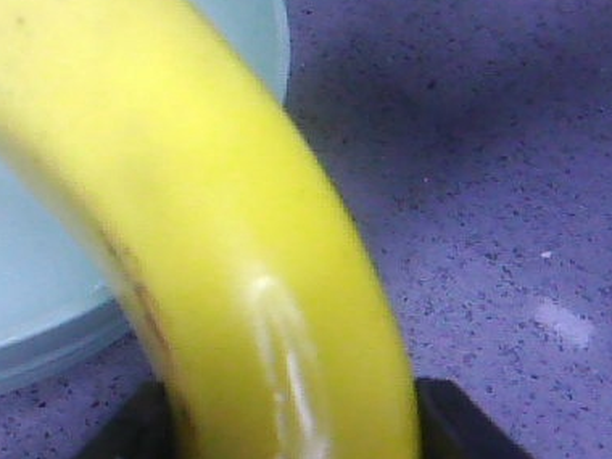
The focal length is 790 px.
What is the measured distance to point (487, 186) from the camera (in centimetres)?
32.7

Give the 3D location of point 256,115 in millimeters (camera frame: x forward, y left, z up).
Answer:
(100, 6, 14)

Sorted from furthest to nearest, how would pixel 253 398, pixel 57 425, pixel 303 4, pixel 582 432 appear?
pixel 303 4
pixel 582 432
pixel 57 425
pixel 253 398

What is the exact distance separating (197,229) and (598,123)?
0.306 meters

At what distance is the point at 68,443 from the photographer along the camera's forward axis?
23.9cm

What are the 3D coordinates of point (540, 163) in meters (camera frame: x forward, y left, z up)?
(0.339, -0.099, 0.028)

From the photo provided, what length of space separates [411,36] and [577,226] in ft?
0.372

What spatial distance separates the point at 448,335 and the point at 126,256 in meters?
0.207

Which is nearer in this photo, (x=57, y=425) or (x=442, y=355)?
(x=57, y=425)

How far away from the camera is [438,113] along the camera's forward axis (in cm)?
34.3

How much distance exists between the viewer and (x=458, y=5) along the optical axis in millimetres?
382

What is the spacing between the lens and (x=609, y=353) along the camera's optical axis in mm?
297

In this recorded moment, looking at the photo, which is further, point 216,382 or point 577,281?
point 577,281

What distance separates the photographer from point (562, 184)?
0.336 meters

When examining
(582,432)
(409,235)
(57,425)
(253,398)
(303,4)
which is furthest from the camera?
(303,4)

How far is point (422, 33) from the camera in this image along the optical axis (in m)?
0.368

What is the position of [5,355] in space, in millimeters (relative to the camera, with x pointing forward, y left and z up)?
(158, 60, -25)

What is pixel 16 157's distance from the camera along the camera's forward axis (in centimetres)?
10.1

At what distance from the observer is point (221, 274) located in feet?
0.299

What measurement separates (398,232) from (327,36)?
0.103 metres

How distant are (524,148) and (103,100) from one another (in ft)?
0.898

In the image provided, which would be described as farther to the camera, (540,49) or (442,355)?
(540,49)
